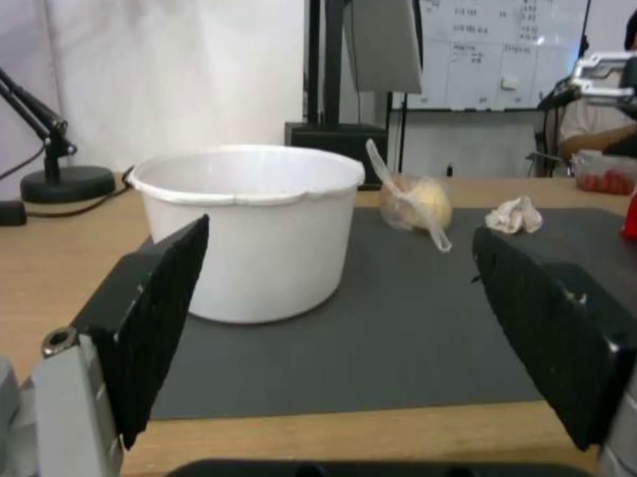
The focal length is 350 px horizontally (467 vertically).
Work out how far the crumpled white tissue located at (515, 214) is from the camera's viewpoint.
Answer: ~0.518 m
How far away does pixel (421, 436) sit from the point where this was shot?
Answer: ~0.222 m
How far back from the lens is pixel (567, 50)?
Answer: ~2.948 m
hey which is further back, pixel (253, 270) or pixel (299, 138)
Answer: Pixel (299, 138)
